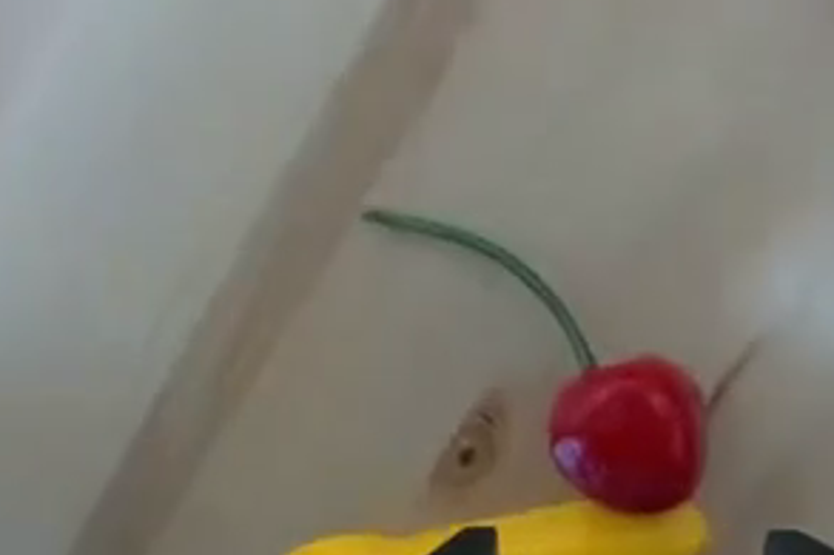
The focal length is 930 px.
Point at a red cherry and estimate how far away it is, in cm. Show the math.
Position in the image: (627, 425)
Endpoints: (550, 435), (701, 435)
Size in the image = 701 - 550 = 151 px
Real size ≈ 2.2 cm
Depth = focal length · real size / size in the image = 930 · 2.2 / 151 = 13.5 cm
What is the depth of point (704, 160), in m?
0.14
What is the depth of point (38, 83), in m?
0.15
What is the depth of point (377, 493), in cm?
15.3
